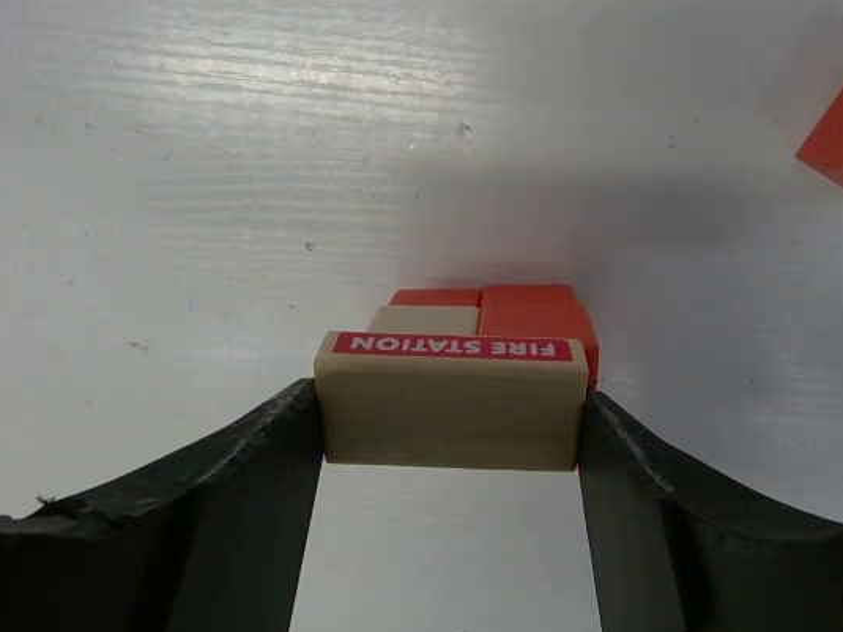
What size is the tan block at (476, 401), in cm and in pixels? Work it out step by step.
Actual size ≈ 5.8 cm
Edge pixels: (319, 396), (582, 405)
Apparent size = √((582 - 319)² + (405 - 396)²) = 263 px
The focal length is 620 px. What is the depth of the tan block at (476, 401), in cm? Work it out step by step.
Depth = focal length · actual size / apparent size = 620 · 5.8 / 263 = 13.7 cm
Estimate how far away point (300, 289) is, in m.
0.211
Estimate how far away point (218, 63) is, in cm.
18.5
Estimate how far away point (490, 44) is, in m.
0.179
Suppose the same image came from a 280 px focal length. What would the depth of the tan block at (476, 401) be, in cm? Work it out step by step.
Depth = focal length · actual size / apparent size = 280 · 5.8 / 263 = 6.2 cm
